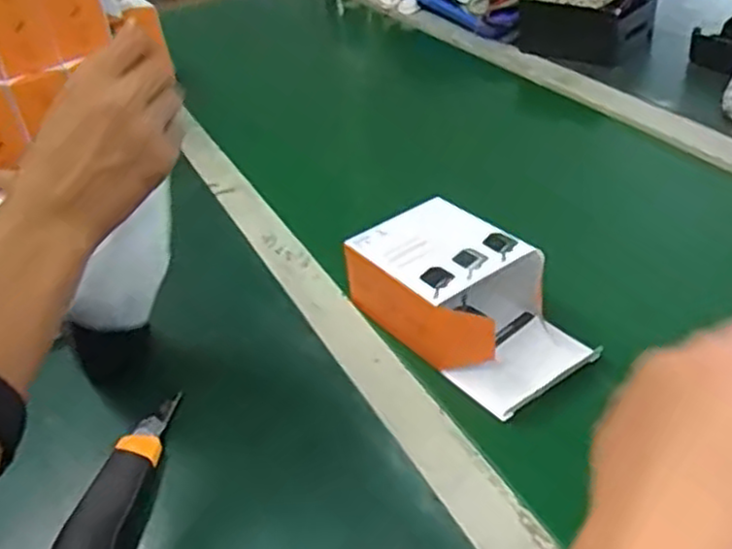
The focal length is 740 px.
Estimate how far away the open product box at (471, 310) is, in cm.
55.9
